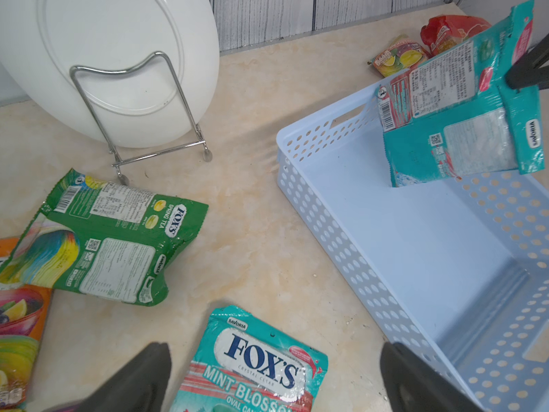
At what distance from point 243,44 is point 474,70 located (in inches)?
14.37

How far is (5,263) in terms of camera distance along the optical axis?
0.219 m

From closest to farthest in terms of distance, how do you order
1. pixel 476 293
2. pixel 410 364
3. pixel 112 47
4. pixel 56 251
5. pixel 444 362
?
pixel 410 364
pixel 444 362
pixel 112 47
pixel 56 251
pixel 476 293

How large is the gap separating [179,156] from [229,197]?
0.092 meters

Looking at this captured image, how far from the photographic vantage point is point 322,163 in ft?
1.117

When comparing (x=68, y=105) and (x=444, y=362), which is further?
(x=68, y=105)

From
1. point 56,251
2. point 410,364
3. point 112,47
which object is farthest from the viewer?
point 56,251

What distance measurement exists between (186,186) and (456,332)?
14.86 inches

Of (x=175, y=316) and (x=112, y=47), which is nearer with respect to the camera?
(x=112, y=47)

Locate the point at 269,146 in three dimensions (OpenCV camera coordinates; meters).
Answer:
(-0.007, -0.083, 0.353)

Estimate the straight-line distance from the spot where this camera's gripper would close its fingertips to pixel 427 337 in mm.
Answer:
167

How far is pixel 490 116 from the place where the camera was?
0.221 meters

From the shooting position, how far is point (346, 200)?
32.8cm

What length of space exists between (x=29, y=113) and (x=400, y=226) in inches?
21.19

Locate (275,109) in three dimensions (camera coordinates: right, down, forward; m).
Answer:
(0.001, -0.147, 0.386)

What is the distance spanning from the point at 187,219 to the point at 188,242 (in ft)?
0.092

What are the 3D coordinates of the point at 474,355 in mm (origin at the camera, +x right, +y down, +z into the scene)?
(228, 161, 262)

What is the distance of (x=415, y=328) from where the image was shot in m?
0.197

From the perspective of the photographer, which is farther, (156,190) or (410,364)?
(156,190)

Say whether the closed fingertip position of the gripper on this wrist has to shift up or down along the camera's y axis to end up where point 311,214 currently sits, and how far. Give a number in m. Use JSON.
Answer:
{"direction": "up", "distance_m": 0.045}

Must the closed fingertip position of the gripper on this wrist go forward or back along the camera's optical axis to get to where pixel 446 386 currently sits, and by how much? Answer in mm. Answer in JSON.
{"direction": "back", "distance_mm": 25}

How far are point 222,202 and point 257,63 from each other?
10.40 inches

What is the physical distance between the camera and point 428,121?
26.6 cm

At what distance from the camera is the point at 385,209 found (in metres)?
0.330

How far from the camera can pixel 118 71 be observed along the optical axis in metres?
0.217

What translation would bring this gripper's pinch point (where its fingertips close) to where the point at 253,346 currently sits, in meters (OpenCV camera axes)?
(-0.019, 0.082, 0.140)

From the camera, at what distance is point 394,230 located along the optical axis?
320mm
